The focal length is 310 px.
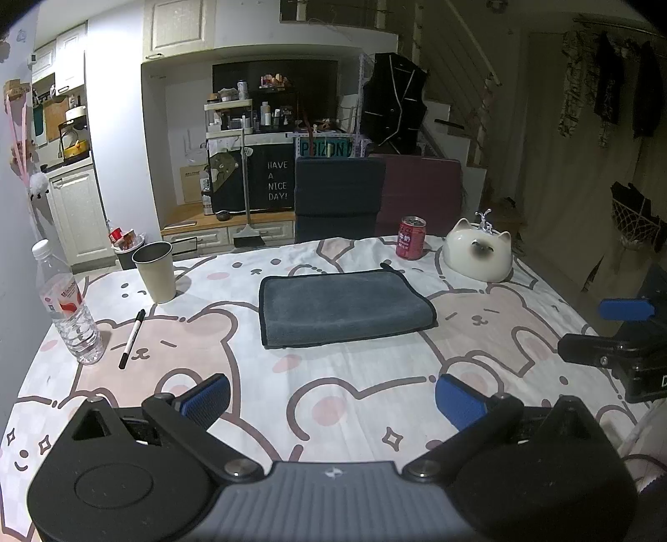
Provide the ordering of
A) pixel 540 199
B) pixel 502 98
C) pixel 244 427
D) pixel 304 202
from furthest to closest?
pixel 540 199
pixel 502 98
pixel 304 202
pixel 244 427

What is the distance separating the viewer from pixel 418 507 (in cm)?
4.8

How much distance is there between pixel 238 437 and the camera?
1.150 feet

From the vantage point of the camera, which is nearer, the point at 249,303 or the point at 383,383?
the point at 383,383

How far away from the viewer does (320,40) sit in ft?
4.643

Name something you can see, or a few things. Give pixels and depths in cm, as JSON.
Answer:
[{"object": "teal sign", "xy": [325, 149], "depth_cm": 193.7}, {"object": "black cloth panel", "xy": [277, 181], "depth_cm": 205.8}]

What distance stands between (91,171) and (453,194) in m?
2.668

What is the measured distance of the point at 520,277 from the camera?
0.684 metres

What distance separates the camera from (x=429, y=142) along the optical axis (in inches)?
78.91

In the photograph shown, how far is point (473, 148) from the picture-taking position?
2.111m

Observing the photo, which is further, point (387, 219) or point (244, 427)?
point (387, 219)

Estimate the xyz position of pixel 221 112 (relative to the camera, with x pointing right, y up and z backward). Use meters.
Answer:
(-0.756, 1.311, -1.737)

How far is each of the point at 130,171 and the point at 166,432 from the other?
7.405ft

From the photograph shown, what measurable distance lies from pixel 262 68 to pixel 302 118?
0.529 meters

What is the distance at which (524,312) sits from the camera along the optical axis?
22.60 inches

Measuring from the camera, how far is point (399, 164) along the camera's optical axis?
5.958ft

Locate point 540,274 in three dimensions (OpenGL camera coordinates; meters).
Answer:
(1.801, 0.261, -2.252)

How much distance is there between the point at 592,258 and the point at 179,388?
2895 mm
